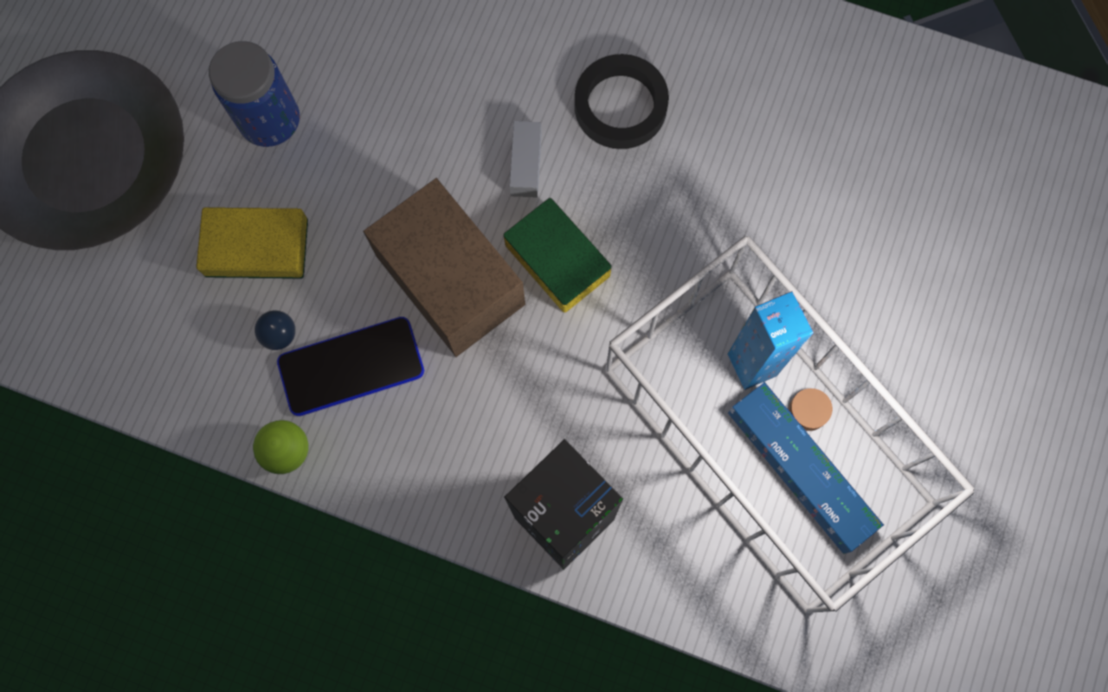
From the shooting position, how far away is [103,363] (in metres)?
1.23

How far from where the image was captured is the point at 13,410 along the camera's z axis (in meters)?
1.88

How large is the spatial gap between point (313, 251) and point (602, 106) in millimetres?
368

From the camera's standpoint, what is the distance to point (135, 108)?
1297 millimetres

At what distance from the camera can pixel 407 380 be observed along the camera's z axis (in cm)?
121.5

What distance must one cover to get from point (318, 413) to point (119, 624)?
81.7 cm

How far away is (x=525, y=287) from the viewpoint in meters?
1.25

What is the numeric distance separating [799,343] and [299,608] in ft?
3.47

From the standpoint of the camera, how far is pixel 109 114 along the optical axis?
129.9 centimetres

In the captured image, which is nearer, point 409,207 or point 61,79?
point 409,207

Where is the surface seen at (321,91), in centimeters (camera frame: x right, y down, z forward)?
(-26.9, -29.5, 130.7)

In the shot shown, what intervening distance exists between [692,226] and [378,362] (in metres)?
0.38

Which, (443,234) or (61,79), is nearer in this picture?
(443,234)

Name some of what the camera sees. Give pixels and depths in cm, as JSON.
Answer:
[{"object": "block", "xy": [525, 159], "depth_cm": 125.2}, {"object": "sponge", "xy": [557, 254], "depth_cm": 121.8}]

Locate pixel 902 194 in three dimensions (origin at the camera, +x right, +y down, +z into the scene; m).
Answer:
(0.391, -0.171, 1.268)

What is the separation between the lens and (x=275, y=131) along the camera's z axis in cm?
125.7

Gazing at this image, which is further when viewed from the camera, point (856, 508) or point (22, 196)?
point (22, 196)

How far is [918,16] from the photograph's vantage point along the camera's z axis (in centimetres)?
203.7
